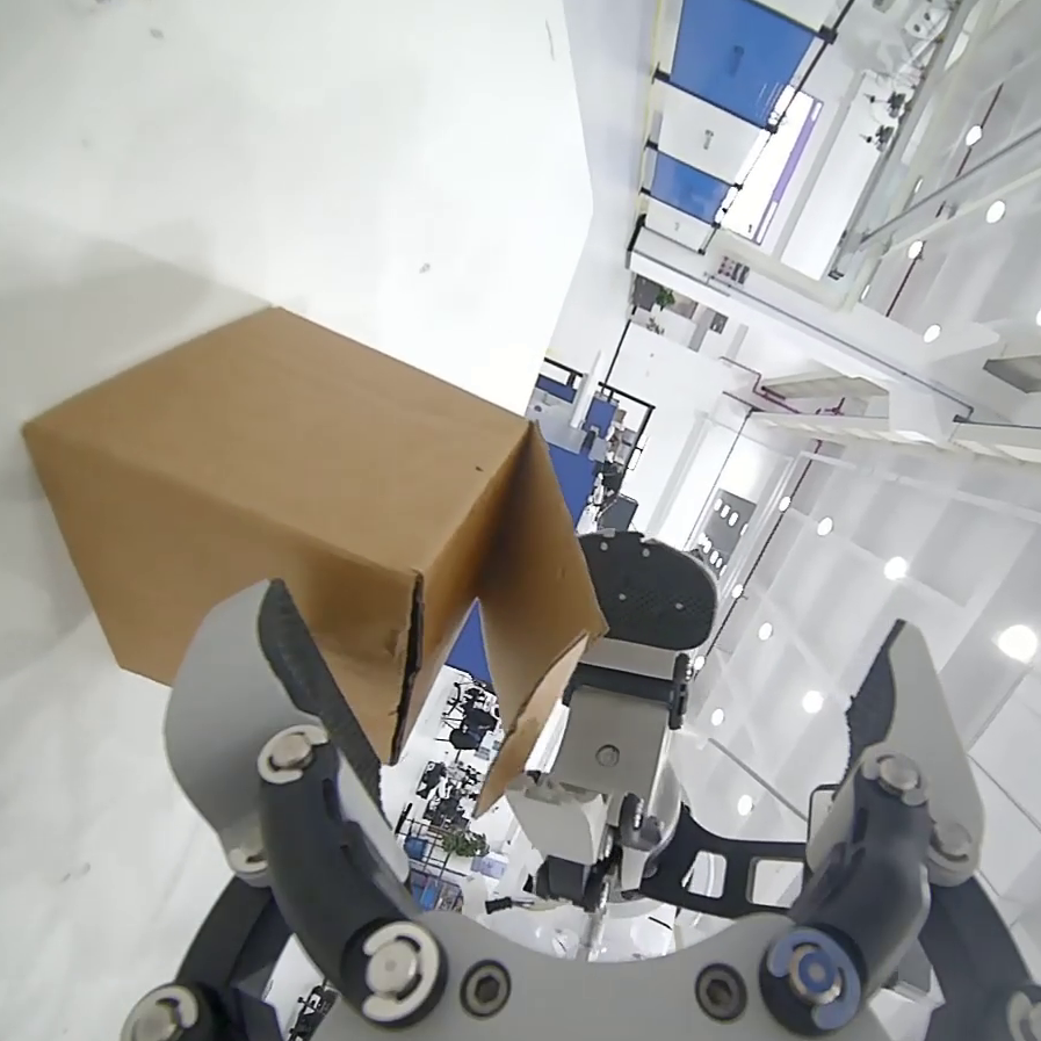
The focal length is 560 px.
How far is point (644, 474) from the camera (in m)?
8.480
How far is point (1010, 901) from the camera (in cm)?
677.2
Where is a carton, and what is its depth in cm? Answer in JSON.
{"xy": [260, 500], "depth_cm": 10.6}
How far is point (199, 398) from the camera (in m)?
0.119
